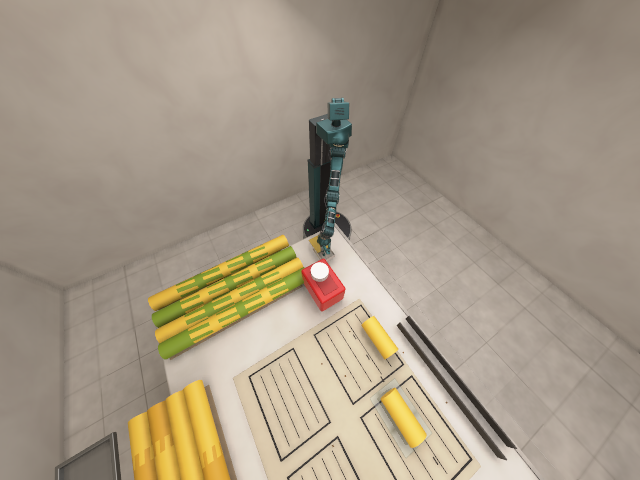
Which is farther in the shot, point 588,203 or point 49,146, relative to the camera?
point 588,203

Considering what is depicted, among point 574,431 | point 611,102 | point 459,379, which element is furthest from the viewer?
point 574,431

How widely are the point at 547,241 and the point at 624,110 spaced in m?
1.175

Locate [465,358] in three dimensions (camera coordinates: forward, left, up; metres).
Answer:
(2.035, -1.279, -1.042)

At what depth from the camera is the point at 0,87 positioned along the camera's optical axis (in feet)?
4.121

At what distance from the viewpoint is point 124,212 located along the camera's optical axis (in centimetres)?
209.3

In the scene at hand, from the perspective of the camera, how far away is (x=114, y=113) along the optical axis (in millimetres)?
1576

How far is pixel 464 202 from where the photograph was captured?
291.2 cm

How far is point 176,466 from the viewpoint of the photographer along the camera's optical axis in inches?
40.82

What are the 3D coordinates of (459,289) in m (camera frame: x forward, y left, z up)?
(2.393, -1.442, -0.512)

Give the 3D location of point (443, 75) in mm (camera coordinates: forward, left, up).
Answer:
(2478, -1322, 1761)

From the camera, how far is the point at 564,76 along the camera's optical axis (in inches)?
68.72

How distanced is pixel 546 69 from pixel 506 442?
256.6 cm

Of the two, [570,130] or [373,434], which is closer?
[373,434]

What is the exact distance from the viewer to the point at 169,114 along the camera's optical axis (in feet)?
5.719

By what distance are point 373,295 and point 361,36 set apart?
2261 mm

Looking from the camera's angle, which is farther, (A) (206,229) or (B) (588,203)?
(A) (206,229)

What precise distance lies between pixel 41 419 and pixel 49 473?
34.4 centimetres

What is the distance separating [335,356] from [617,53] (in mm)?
2649

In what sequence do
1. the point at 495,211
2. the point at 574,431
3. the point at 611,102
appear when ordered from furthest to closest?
the point at 495,211 > the point at 574,431 > the point at 611,102

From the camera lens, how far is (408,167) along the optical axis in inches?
136.05

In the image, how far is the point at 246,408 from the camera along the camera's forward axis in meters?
1.209

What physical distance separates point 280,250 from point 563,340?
8.854ft
